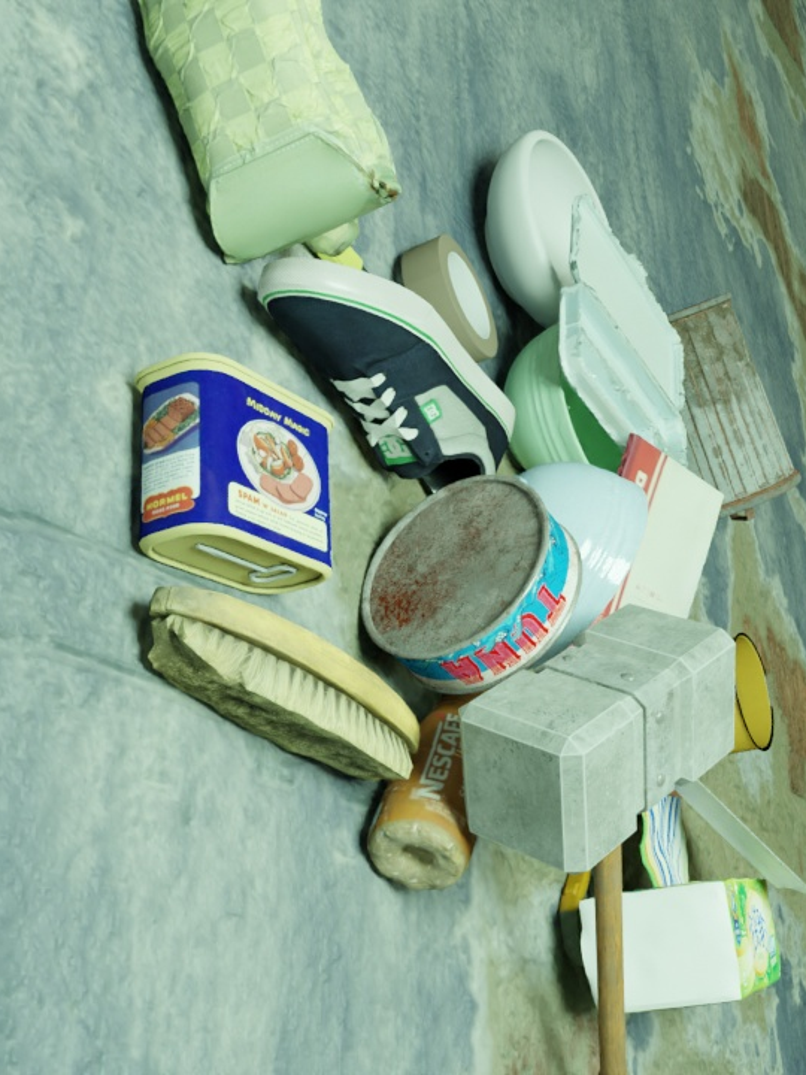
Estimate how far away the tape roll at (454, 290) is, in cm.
98.6
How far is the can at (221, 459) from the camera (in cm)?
70.8
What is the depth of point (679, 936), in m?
0.92
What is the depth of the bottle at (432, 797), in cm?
82.1
